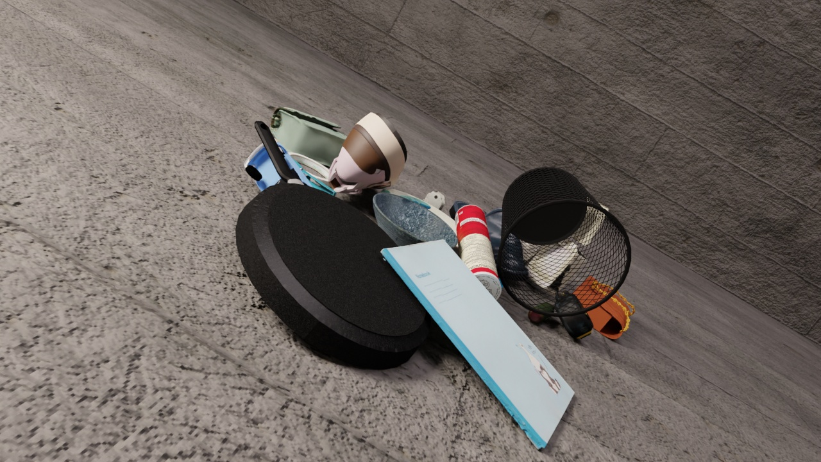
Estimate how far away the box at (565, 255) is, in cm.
107.4
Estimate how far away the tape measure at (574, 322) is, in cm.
92.4
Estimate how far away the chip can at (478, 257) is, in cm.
87.3
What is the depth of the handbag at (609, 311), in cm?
110.5
